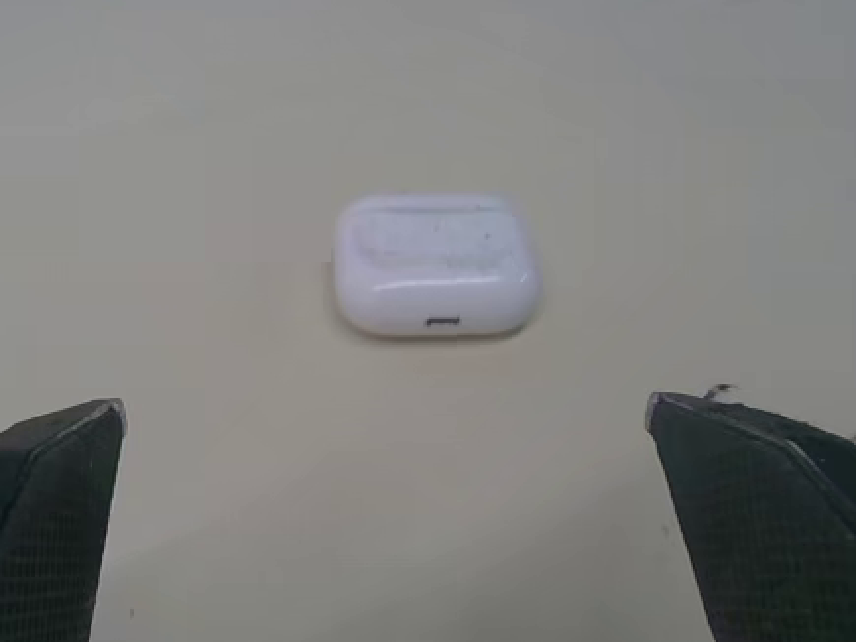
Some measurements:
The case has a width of 52 millimetres.
